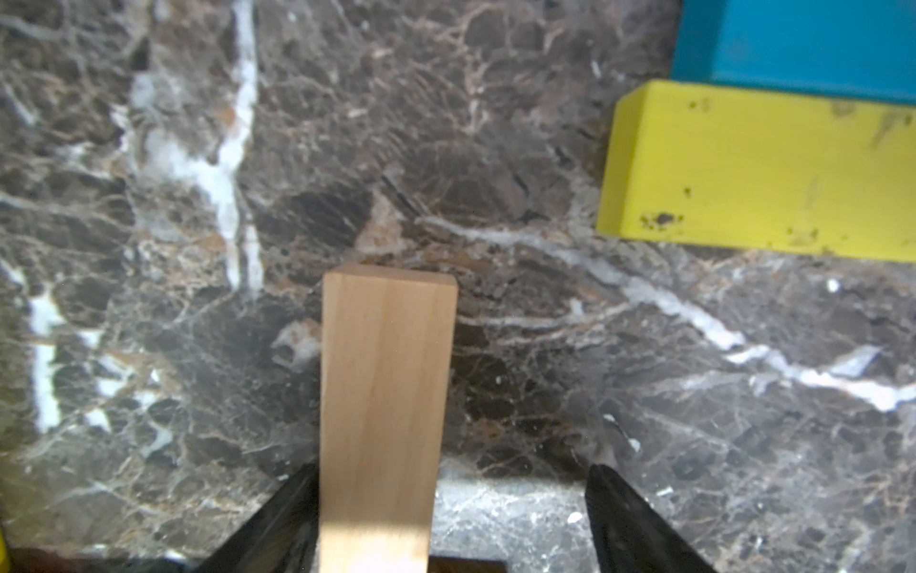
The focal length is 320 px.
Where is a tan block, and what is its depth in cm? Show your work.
Position in the image: (383, 411)
Edge pixels: (320, 418), (443, 420)
Span in the image = √((443 − 320)² + (420 − 418)²) = 123 px
Physical span ≈ 2.9 cm
Depth = focal length × physical span ÷ span in the image = 320 × 2.9 ÷ 123 = 7.5 cm
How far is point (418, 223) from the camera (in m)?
0.08
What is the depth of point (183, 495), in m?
0.10
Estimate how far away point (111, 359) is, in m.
0.09
